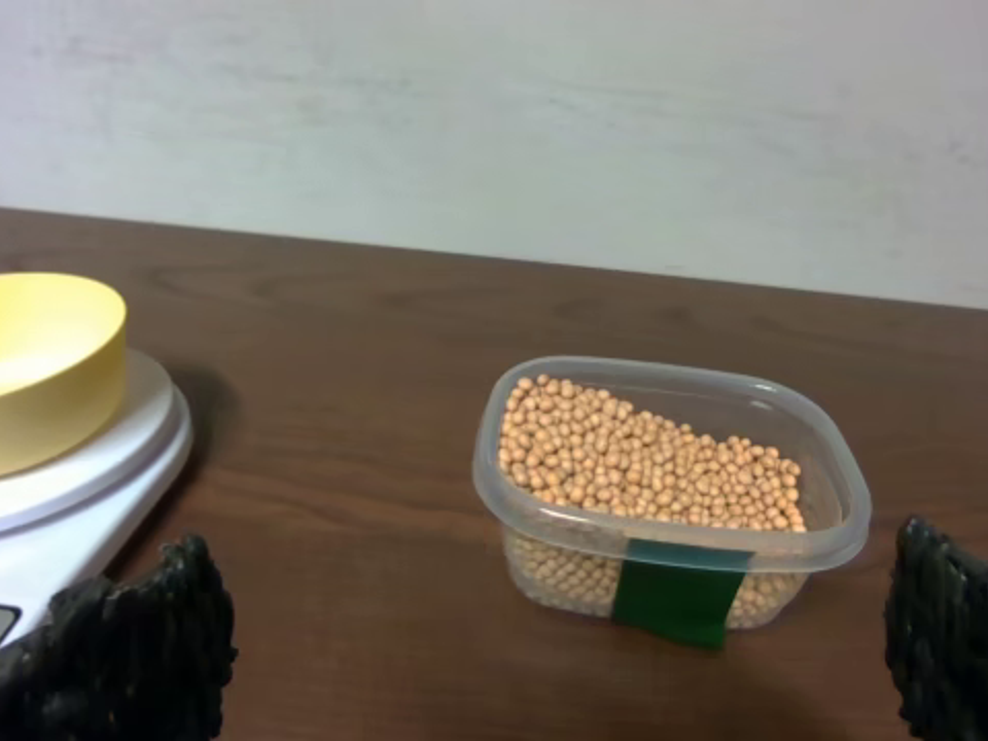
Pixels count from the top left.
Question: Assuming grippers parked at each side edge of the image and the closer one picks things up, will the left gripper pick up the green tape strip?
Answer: no

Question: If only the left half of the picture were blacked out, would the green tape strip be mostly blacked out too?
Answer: no

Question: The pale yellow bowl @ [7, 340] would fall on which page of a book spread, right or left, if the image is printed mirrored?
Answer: right

